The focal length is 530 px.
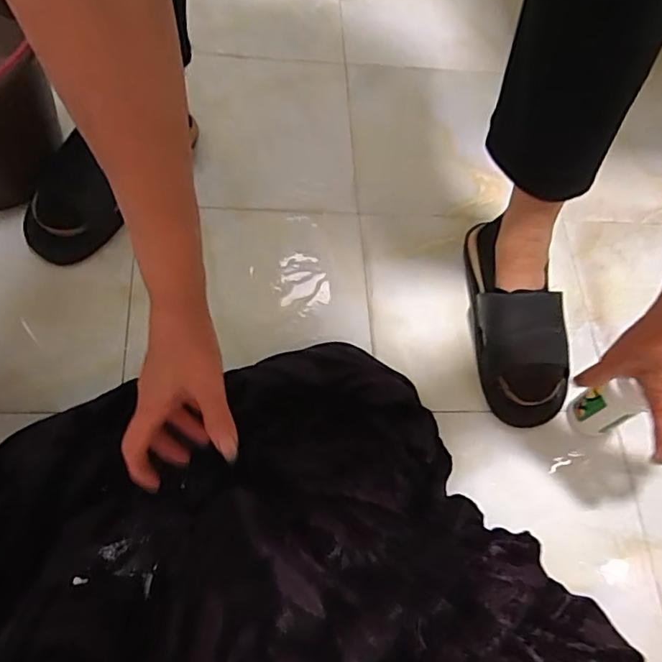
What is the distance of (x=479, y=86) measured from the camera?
3.219 ft

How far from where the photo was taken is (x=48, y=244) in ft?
2.236

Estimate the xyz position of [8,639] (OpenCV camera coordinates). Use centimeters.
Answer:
(-25.7, 24.5, 37.6)

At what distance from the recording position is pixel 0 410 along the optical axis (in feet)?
1.907

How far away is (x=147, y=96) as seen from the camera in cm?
34.4

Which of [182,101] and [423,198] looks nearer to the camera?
[182,101]

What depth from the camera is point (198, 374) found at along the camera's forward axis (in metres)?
0.397

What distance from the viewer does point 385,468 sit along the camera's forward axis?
0.522 m

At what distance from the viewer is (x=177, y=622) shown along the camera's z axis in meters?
0.381

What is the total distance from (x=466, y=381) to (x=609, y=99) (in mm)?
311

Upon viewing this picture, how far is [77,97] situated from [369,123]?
0.625 metres

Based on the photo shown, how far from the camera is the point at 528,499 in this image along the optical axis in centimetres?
60.0

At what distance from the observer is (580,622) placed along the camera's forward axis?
1.535 feet

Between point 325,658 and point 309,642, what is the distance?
0.056 ft

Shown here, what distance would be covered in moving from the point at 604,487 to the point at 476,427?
0.162 meters

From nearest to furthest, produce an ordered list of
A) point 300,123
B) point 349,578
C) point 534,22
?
1. point 349,578
2. point 534,22
3. point 300,123

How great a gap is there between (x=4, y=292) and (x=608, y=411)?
0.725 meters

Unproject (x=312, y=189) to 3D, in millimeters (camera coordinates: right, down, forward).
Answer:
(-30, -193, 825)

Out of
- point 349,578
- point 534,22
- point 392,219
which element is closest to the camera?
point 349,578

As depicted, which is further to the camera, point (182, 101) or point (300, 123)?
point (300, 123)

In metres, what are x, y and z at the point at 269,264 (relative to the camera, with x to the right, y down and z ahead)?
(-0.088, -0.083, 0.773)

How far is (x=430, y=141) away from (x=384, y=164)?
0.101 meters
